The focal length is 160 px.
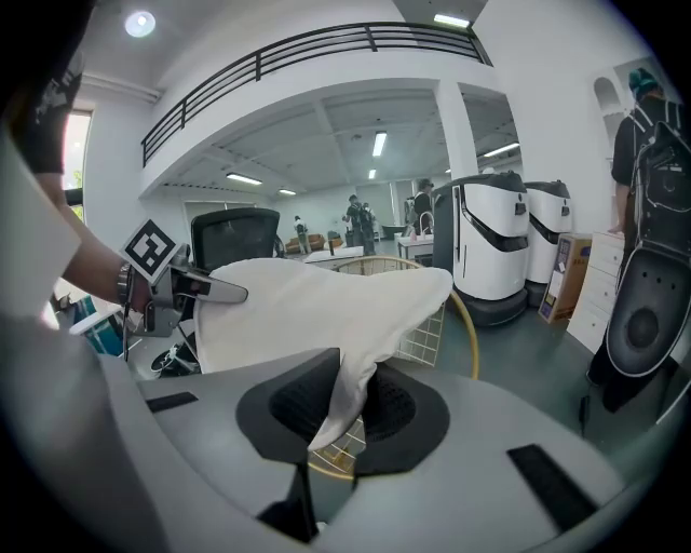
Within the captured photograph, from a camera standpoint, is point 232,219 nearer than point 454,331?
Yes

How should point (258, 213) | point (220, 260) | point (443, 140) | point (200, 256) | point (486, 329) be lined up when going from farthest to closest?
1. point (443, 140)
2. point (486, 329)
3. point (258, 213)
4. point (220, 260)
5. point (200, 256)

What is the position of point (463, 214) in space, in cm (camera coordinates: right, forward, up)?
(86.2, 100.1, 44.5)

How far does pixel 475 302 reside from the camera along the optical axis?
0.994m

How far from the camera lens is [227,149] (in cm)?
232.3

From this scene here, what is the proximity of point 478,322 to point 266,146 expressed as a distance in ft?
14.278

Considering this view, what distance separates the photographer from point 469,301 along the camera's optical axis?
1.043 m

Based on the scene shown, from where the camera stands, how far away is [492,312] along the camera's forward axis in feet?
2.983

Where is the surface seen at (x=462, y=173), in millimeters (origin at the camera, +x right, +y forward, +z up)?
(1277, 1387, 1114)

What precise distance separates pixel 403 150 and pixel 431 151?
903mm

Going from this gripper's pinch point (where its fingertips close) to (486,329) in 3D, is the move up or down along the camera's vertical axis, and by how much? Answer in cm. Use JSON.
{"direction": "down", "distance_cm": 34.9}

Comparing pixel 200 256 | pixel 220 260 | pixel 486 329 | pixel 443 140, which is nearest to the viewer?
pixel 200 256

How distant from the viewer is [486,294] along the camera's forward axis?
3.093ft

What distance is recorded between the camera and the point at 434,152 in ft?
12.756

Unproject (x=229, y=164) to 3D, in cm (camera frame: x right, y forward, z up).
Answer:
(-259.1, 276.7, 246.5)

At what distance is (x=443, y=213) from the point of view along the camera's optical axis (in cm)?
121.9

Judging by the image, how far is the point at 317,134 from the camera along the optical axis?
2.616 meters

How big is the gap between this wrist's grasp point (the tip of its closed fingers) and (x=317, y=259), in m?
1.911

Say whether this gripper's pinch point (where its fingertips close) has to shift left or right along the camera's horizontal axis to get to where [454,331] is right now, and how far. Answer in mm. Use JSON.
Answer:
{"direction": "right", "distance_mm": 819}

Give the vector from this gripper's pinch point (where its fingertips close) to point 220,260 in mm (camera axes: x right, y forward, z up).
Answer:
(-476, 434, 109)

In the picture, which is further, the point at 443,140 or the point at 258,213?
the point at 443,140

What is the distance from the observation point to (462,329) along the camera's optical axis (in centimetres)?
103.5

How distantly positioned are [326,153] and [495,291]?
4.480 meters

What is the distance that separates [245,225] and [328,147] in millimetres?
3865

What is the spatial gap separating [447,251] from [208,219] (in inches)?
61.85

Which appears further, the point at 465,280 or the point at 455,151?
the point at 455,151

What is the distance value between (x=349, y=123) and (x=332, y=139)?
492 mm
